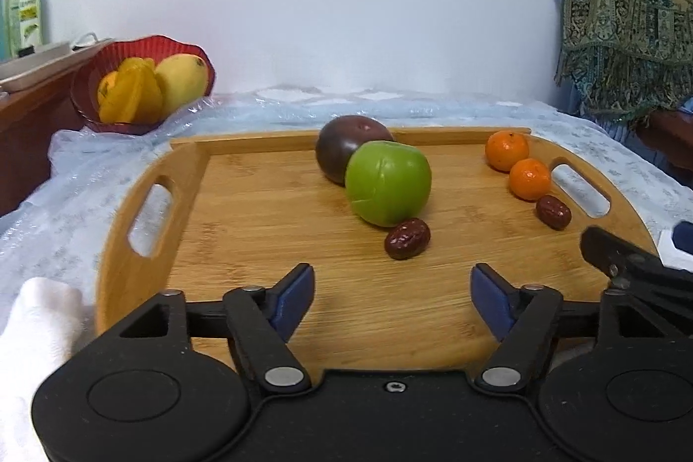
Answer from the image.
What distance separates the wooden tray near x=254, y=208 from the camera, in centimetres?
26.2 cm
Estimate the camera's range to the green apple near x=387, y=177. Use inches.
9.0 in
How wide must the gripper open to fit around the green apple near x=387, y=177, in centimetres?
5.6 cm
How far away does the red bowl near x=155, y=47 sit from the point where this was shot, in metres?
0.476 m
